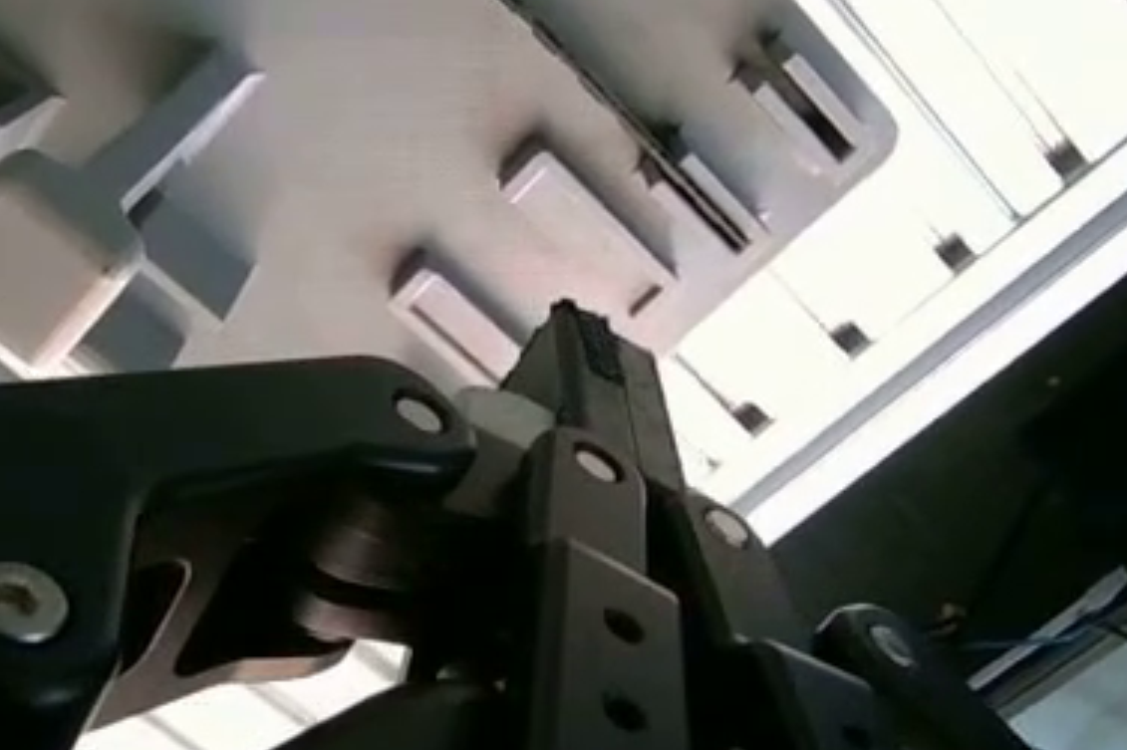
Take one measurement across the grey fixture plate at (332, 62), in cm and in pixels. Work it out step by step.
Physical size ≈ 22.2 cm
Opposite edges: (25, 62), (841, 62)
Size in pixels = 841 − 25 = 816 px
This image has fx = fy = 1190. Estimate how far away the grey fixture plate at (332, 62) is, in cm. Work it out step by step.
Depth = focal length × physical size / size in pixels = 1190 × 22.2 / 816 = 32.4 cm
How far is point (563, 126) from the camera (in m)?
0.329
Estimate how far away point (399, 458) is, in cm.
10.8
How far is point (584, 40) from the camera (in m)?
0.318
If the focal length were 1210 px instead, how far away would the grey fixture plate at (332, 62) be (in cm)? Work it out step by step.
Depth = focal length × physical size / size in pixels = 1210 × 22.2 / 816 = 32.9 cm
